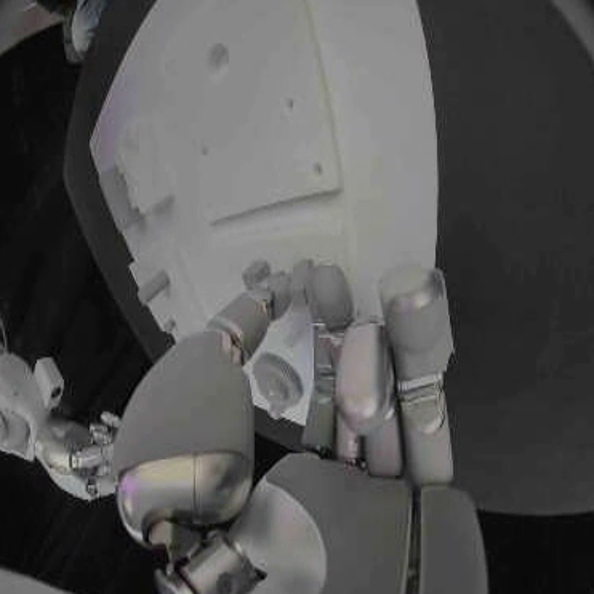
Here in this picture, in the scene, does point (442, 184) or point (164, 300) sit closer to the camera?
point (442, 184)

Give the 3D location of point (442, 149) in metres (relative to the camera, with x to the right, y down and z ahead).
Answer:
(0.068, -0.058, 0.082)

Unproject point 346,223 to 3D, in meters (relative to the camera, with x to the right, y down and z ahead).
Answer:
(0.028, -0.034, 0.121)

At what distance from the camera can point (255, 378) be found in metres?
0.232

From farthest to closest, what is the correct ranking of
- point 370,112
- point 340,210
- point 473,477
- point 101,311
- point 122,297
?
point 101,311 > point 122,297 > point 473,477 > point 340,210 > point 370,112

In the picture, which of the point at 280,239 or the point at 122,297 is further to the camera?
the point at 122,297

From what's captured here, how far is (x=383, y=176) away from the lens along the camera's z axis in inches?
3.94

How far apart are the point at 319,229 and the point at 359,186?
29 mm

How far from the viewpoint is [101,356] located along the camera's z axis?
0.973 m

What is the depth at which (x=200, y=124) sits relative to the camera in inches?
4.82

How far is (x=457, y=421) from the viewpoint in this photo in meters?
0.151

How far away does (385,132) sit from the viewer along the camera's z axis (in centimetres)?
8.9

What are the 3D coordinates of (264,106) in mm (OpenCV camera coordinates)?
(-17, -82, 101)

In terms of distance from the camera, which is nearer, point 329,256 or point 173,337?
point 329,256

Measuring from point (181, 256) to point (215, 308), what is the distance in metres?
0.058

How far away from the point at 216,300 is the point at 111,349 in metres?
1.365

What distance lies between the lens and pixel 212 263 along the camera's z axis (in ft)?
0.632

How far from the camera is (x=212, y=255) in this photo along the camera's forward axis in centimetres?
17.8

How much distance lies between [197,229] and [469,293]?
0.210 meters

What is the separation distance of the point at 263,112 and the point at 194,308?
0.611 feet

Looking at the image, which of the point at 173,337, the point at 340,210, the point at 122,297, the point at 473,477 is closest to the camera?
the point at 340,210

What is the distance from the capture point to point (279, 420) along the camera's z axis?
0.313m

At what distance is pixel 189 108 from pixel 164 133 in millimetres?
42
